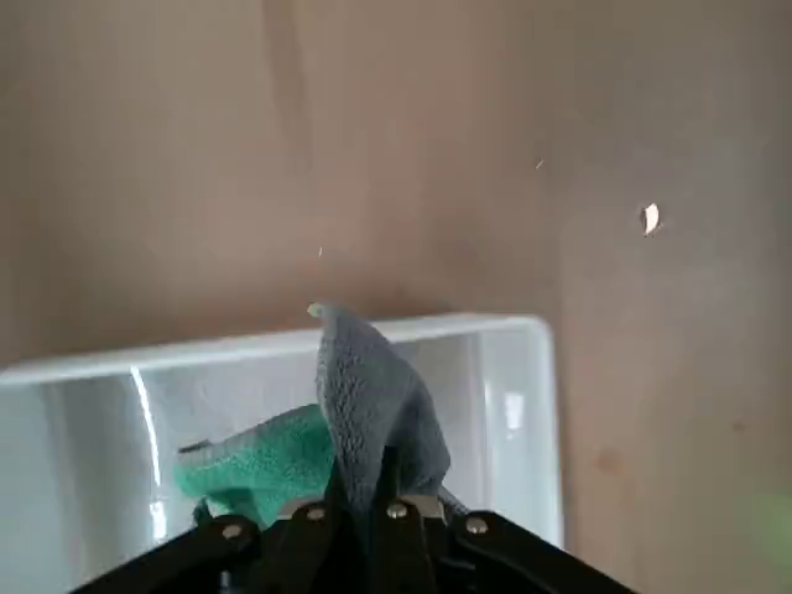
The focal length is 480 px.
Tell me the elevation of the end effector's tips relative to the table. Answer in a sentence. The tool tip's height over the table is 19.3 cm.
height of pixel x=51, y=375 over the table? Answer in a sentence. Pixel x=51, y=375 is 1.7 cm above the table.
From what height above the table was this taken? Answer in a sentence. The lens's height over the table is 34.0 cm.
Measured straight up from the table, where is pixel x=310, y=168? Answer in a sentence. Relative to the table, the height of pixel x=310, y=168 is 0.0 cm.
